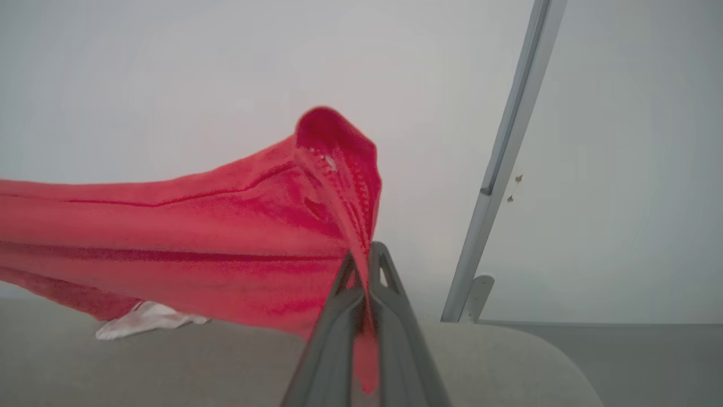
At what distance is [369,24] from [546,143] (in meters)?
0.296

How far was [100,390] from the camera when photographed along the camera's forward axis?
0.279 meters

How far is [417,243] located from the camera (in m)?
0.489

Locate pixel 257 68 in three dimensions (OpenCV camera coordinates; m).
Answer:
(-0.125, -0.163, 0.333)

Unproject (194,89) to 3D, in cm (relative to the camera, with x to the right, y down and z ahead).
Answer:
(-20.9, -14.4, 34.5)

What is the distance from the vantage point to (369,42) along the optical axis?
320mm

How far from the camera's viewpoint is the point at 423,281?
1.781 ft

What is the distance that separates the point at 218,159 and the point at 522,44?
0.421 m

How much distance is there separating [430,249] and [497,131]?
0.225 m

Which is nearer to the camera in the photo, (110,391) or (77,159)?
(110,391)

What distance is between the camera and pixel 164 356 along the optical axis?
12.47 inches

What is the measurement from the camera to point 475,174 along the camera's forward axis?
0.414 meters

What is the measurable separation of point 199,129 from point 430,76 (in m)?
0.310

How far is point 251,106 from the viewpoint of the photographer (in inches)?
14.07

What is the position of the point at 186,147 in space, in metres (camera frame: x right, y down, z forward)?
(-0.243, -0.079, 0.386)

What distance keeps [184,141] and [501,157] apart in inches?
17.72

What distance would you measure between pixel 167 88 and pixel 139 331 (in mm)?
309

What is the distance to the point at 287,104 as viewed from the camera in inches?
14.04

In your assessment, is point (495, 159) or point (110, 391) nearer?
point (110, 391)

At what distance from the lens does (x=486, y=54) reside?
32.6cm
